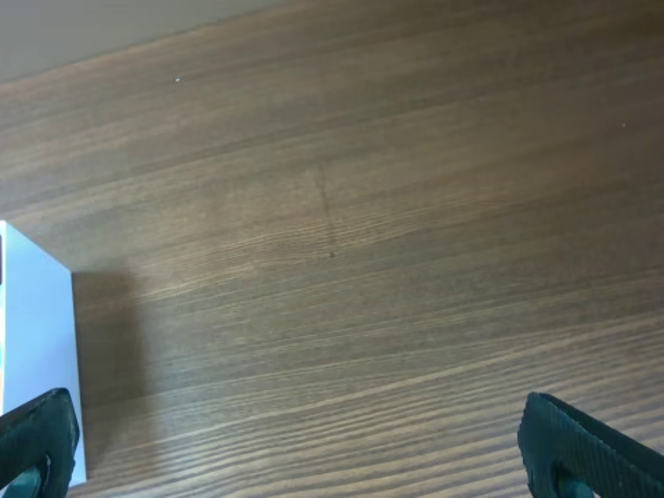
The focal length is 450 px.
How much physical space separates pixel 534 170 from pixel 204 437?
0.365 metres

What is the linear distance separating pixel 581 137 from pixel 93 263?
0.479 metres

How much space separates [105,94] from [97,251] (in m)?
0.231

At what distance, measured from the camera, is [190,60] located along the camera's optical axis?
1.811ft

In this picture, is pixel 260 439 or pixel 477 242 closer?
pixel 260 439

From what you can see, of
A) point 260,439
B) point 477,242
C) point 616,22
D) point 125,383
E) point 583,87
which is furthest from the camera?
point 616,22

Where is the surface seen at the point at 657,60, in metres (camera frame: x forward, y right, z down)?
(0.479, 0.332, -0.194)

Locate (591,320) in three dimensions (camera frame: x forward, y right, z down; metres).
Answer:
(0.351, 0.195, 0.054)

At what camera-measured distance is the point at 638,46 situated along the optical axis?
1.612 ft

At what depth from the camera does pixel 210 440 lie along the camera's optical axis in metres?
0.328

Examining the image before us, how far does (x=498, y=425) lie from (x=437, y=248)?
14.5 cm

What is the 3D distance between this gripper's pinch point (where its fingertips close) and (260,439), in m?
0.258

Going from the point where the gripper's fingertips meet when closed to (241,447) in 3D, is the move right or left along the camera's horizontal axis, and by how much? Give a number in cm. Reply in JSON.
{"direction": "left", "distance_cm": 6.0}

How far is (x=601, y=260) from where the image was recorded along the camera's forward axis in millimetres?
374

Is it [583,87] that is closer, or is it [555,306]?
[555,306]

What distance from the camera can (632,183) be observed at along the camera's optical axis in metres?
0.408

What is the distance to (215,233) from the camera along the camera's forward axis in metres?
0.418

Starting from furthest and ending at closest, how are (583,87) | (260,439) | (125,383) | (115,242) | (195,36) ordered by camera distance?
1. (195,36)
2. (583,87)
3. (115,242)
4. (125,383)
5. (260,439)

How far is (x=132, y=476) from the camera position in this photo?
1.046ft

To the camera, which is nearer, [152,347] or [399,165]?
[152,347]

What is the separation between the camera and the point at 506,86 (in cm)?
47.9

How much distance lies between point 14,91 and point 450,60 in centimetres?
54.9

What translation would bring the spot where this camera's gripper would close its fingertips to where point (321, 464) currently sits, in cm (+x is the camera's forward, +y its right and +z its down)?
(22.0, -0.1, 11.7)

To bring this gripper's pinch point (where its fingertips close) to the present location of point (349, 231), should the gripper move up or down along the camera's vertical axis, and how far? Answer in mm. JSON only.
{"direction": "up", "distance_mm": 50}

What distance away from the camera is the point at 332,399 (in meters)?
0.336

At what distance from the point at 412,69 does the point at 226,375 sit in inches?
14.96

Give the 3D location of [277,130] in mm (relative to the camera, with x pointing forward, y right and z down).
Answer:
(478, -59, -127)
